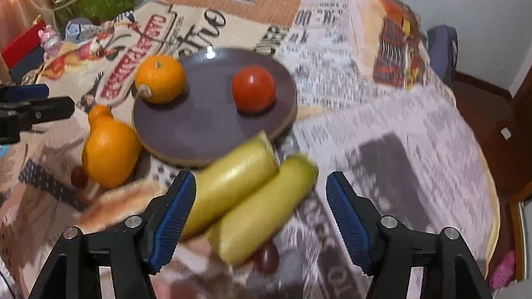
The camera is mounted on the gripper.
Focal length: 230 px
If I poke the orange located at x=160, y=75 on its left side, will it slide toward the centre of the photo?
Yes.

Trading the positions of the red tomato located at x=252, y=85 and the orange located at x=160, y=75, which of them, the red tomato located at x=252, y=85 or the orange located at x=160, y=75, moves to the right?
The orange.

